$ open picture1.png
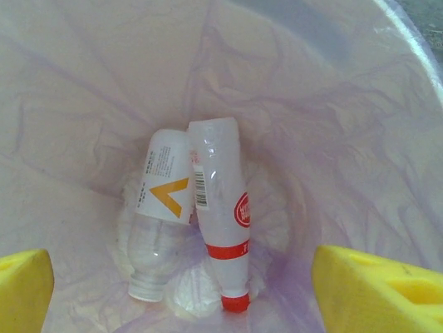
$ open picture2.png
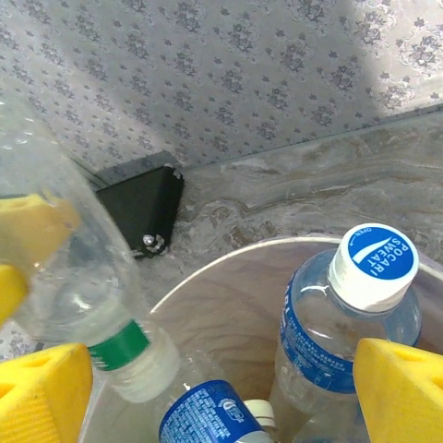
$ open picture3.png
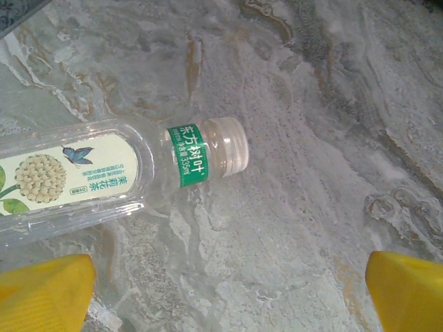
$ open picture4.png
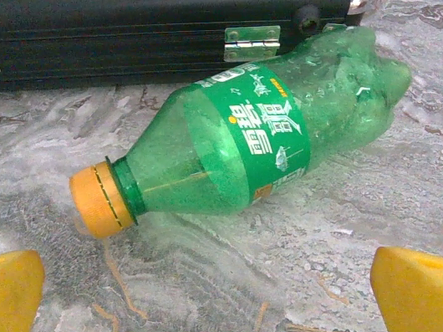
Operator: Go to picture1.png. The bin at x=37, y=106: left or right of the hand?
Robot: left
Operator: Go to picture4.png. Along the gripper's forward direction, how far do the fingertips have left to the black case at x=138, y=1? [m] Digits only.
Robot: 0.122
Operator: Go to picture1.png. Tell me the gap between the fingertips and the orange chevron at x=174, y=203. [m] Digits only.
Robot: 0.255
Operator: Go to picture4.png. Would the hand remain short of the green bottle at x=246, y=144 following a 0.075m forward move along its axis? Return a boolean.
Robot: False
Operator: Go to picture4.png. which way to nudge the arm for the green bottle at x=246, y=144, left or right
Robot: right
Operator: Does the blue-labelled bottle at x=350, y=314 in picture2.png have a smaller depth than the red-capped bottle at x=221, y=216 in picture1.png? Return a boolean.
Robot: True
